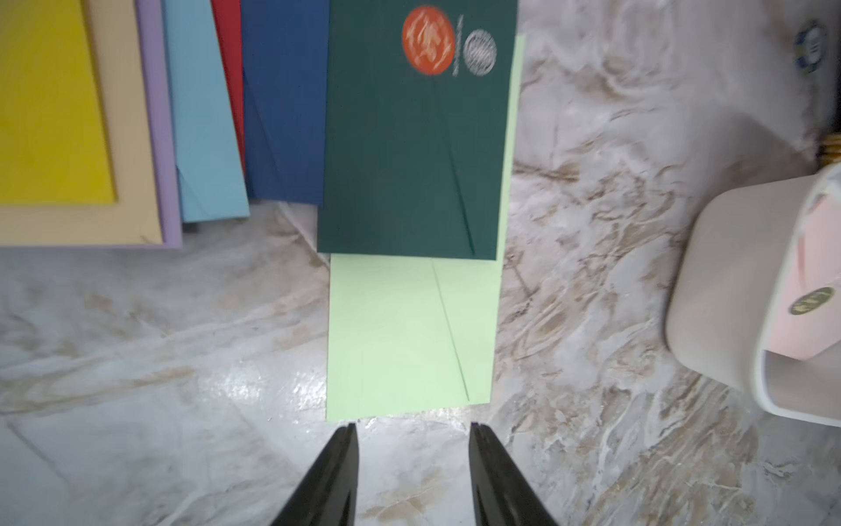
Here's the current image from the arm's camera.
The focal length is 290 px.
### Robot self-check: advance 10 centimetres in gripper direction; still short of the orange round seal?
Yes.

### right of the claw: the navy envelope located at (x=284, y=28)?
No.

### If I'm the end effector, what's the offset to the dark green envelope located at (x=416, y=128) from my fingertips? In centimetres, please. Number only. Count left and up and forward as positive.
(+0.0, +8.0, +12.0)

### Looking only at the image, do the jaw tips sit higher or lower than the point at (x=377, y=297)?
Lower.

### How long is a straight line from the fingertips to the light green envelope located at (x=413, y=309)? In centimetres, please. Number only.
9.1

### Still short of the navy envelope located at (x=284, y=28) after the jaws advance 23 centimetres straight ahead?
No.

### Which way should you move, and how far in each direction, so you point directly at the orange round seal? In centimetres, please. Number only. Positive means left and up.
(-0.7, +12.6)

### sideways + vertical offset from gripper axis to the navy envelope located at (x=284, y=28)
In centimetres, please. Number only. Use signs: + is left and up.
(+6.2, +12.1)

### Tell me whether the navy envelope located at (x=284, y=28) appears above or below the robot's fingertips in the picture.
Above.

